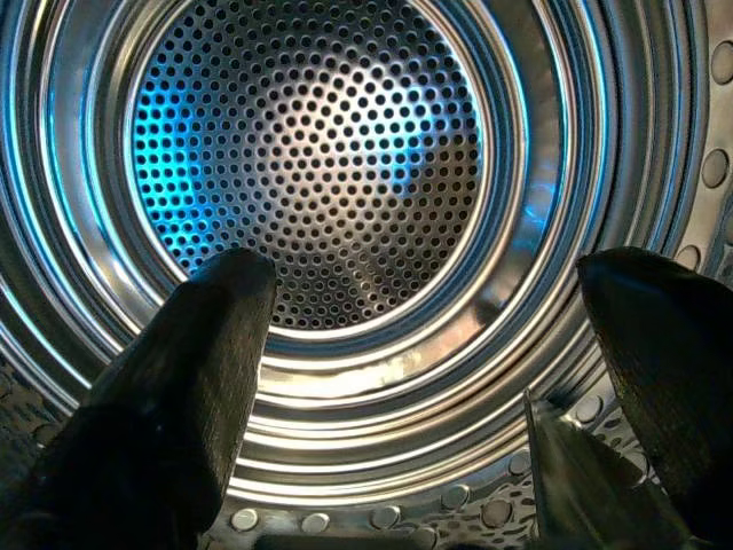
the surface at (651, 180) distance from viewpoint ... 0.334 meters
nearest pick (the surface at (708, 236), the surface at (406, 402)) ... the surface at (708, 236)
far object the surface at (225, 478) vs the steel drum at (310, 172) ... the steel drum at (310, 172)
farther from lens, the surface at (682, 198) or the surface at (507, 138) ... the surface at (507, 138)
